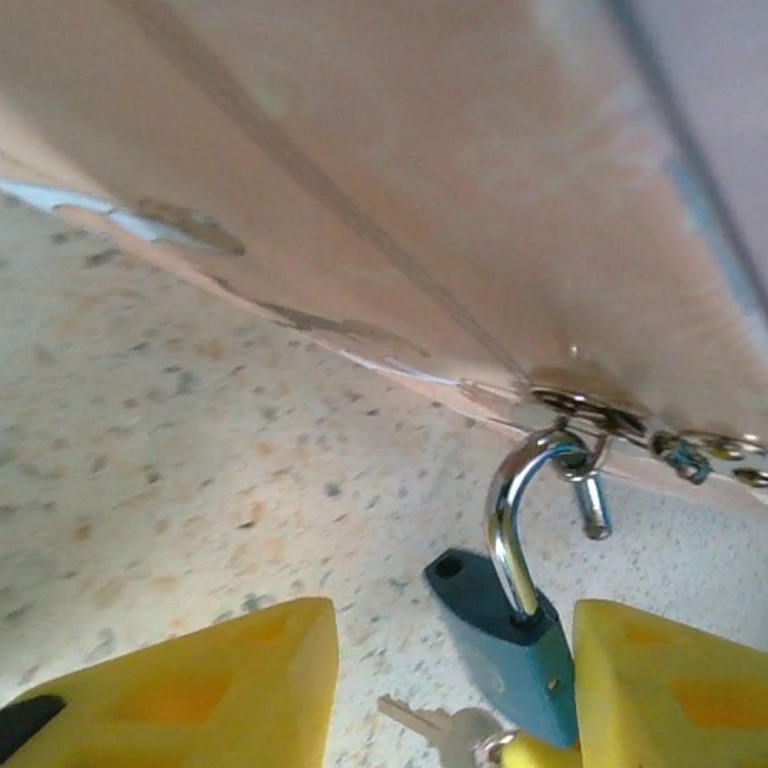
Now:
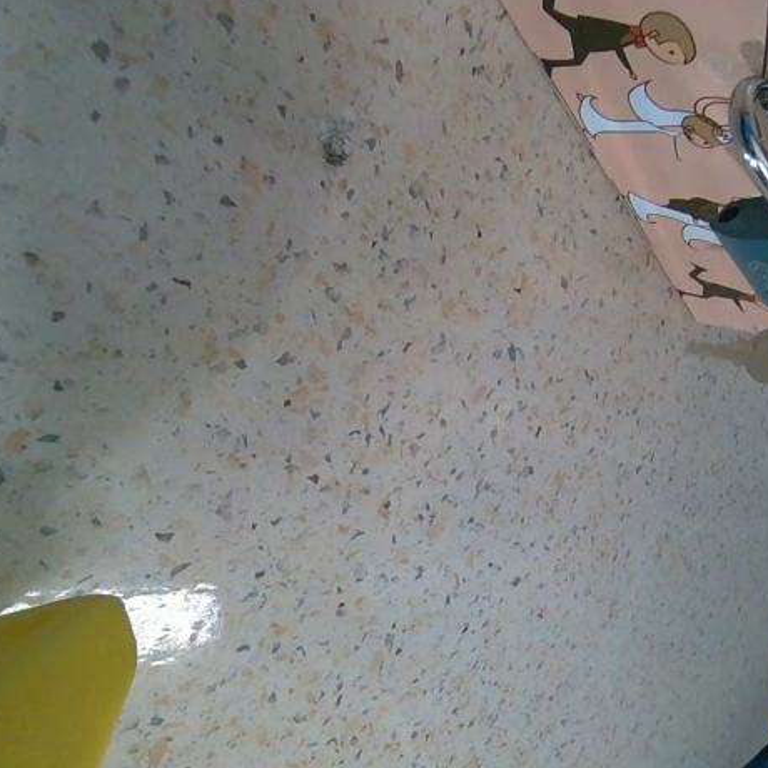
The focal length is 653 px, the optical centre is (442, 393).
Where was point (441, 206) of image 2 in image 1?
[63, 462]
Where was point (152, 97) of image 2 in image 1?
out of view
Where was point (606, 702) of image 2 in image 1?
out of view
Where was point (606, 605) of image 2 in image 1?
out of view
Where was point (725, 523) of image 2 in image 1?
hidden
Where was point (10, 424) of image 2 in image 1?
out of view
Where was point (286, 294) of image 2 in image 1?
out of view
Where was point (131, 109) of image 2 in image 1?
out of view
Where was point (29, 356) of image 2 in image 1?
out of view
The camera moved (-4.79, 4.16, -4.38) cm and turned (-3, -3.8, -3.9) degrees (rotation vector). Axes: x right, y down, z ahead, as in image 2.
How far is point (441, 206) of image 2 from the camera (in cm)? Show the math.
In image 1: (63, 462)
Lens distortion: small
Without the rotation = (63, 462) rotated by (3, 3.8, 3.9) degrees = (117, 402)
Parallax in x = 117 - 441 = -324 px
Pixels from centre = 117 - 442 = -325 px
Depth = (focal length * move right - pixels from centre * move ahead) / parallax = (653 * (-4.79) - (-325) * (-4.38)) / (-324) = (-3127.87 - 1423.5) / (-324) = -4551.37 / (-324) = 14.0 cm
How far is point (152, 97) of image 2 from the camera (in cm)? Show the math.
In image 1: out of view, so can't triangulate
Estimated depth: about 9.4 cm
